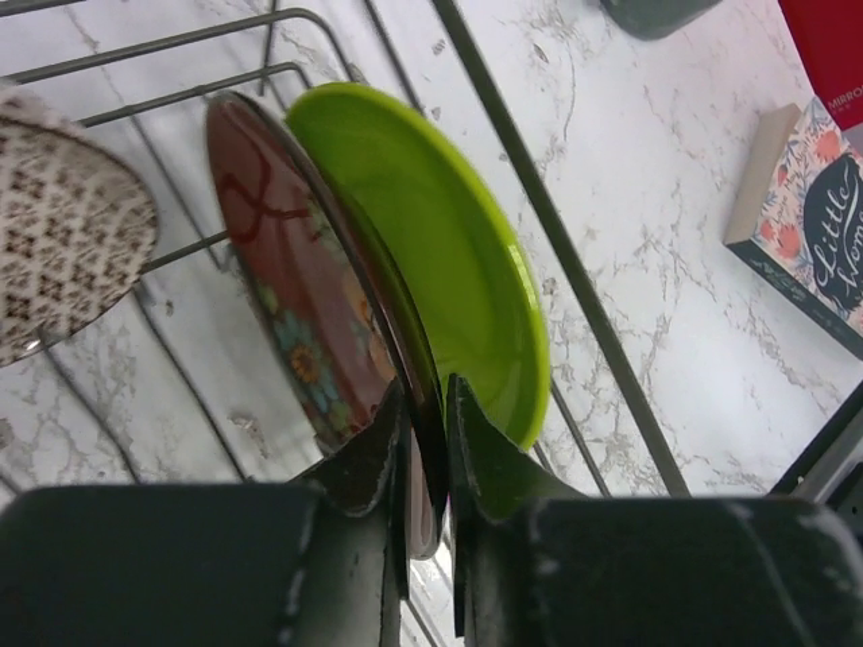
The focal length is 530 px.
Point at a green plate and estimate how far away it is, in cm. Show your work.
Location: (448, 235)
Edges: (345, 84), (542, 415)
Apparent size = sqrt((542 - 345)**2 + (415 - 84)**2) = 385 px
Actual size ~ 11.3 cm
Depth = focal length * actual size / apparent size = 530 * 11.3 / 385 = 15.6 cm
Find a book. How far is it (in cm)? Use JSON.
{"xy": [796, 228], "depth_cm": 39.7}
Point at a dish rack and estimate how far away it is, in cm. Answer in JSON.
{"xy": [262, 77], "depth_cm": 26.0}
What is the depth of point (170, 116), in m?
0.241
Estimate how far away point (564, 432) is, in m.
0.320
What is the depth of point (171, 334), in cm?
23.4
